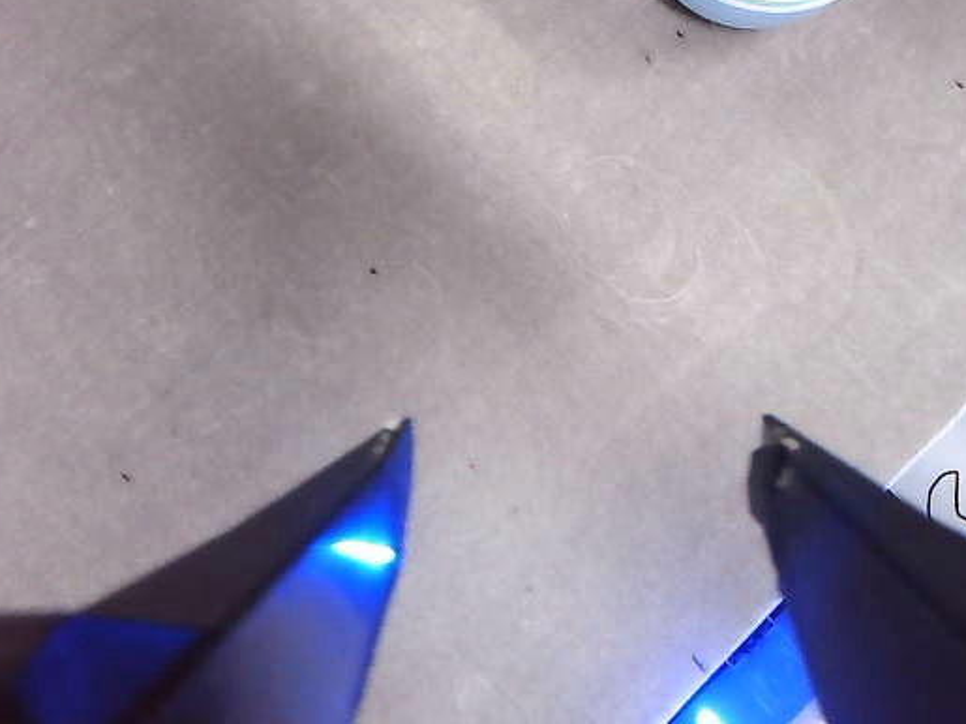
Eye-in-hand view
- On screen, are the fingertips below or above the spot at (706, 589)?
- Above.
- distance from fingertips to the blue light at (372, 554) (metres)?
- 0.043 m.
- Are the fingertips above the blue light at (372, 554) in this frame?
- Yes.
